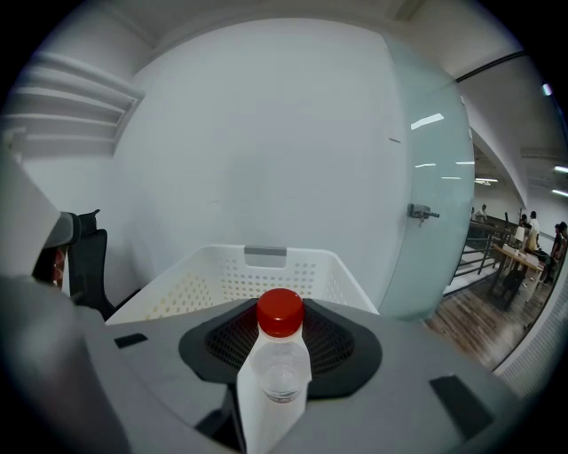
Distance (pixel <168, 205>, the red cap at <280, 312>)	1057 millimeters
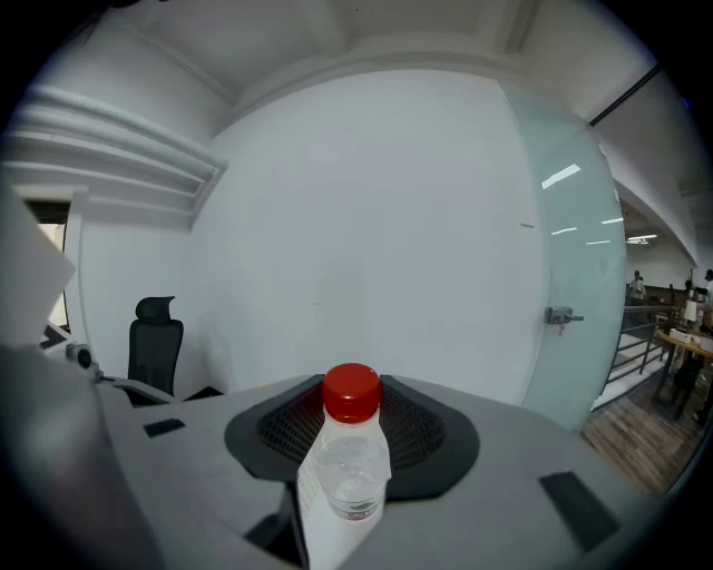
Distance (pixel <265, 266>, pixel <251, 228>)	268 millimeters
